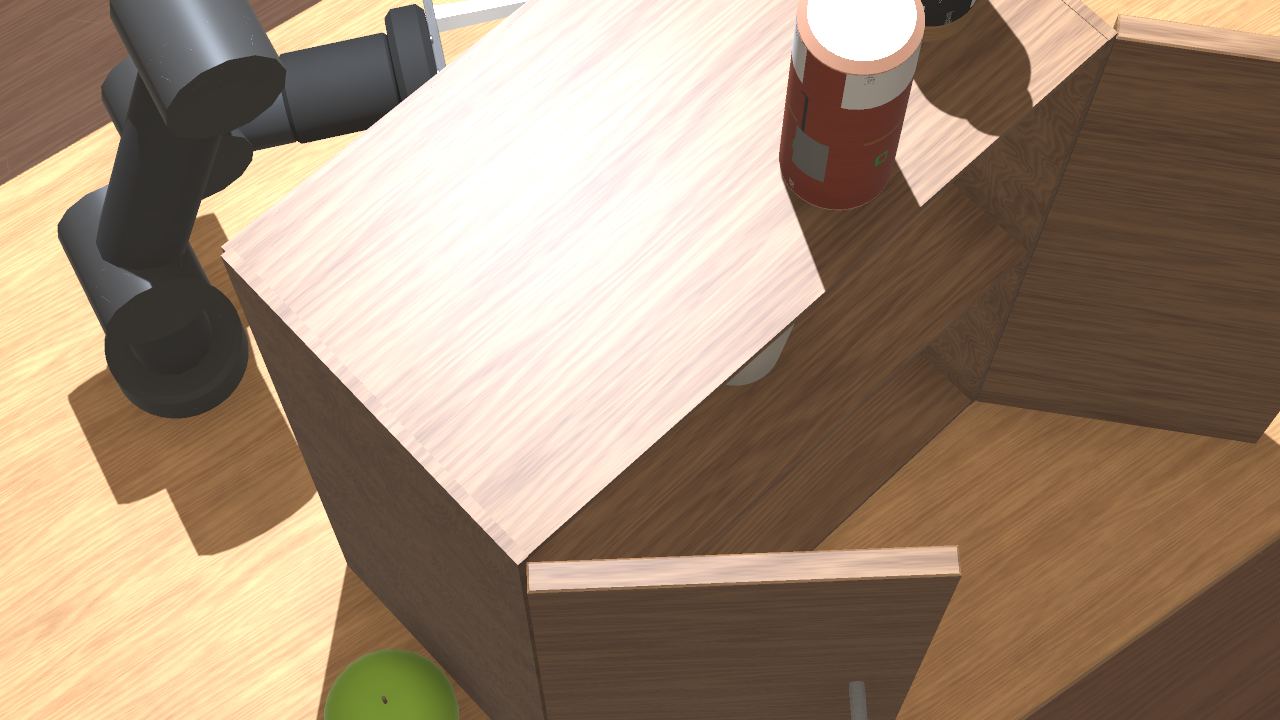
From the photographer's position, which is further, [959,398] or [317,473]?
[959,398]

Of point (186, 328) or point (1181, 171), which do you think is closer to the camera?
point (1181, 171)

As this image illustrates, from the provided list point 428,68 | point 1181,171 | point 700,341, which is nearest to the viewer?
point 700,341

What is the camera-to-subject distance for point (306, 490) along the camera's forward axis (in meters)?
1.50

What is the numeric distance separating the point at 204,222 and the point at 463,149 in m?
0.57

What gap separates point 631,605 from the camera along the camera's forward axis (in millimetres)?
993

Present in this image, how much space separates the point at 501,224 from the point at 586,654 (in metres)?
0.21

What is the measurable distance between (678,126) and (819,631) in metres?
0.24

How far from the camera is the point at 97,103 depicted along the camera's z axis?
235.1 centimetres

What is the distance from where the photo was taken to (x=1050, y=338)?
4.601ft

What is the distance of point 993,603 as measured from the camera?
1466 millimetres

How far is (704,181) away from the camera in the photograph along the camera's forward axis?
1042 millimetres

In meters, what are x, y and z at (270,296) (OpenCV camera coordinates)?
(-0.168, -0.029, 1.020)

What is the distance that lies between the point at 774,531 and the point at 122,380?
443 mm

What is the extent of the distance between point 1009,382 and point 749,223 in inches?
19.26

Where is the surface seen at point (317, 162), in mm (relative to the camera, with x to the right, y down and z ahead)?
(-228, -140, 1588)

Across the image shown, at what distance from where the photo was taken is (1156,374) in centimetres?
142.7

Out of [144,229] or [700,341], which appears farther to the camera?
[144,229]

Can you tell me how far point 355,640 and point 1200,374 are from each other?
0.57 m

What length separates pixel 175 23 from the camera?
3.884 feet

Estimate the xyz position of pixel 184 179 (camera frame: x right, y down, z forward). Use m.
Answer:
(-0.259, -0.103, 1.279)

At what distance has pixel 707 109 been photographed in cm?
105.7

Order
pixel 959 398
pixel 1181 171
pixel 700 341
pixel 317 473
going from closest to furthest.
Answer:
pixel 700 341
pixel 1181 171
pixel 317 473
pixel 959 398
